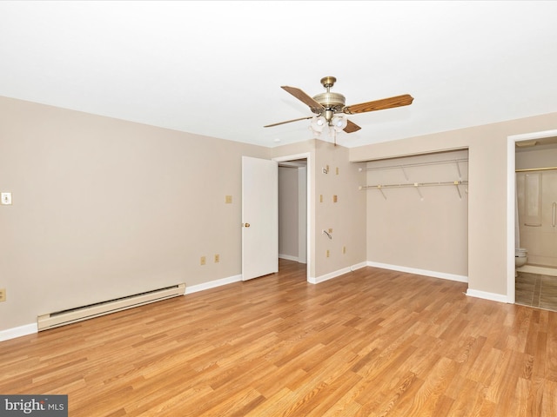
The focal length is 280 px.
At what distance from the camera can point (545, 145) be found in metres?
5.01

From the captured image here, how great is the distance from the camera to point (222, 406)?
1854 millimetres

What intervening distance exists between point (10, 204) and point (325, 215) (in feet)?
13.2

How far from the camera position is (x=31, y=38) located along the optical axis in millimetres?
1796

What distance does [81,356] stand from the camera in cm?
245

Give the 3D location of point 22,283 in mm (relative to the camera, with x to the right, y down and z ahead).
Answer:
(-2603, 764, 2863)

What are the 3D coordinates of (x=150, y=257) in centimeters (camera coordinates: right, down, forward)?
(-170, 66, 376)

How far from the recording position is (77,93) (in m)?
2.69

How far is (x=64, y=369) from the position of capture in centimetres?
225

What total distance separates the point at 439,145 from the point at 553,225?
3.08m

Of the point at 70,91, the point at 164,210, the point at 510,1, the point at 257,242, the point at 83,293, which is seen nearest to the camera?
the point at 510,1

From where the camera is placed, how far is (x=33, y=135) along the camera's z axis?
2912 mm

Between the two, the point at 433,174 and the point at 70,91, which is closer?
the point at 70,91

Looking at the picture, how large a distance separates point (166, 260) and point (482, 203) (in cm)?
444

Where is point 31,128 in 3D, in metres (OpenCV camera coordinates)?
(-2.54, -0.83, 2.90)

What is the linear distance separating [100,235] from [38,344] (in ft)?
3.90

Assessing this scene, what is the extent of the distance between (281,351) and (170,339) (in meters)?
1.11

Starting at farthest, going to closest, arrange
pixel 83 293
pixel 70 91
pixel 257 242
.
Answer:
pixel 257 242
pixel 83 293
pixel 70 91

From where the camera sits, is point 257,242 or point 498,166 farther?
point 257,242

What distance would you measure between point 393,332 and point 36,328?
12.1 feet

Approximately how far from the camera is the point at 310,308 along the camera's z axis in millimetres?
3525

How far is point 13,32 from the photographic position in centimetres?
173
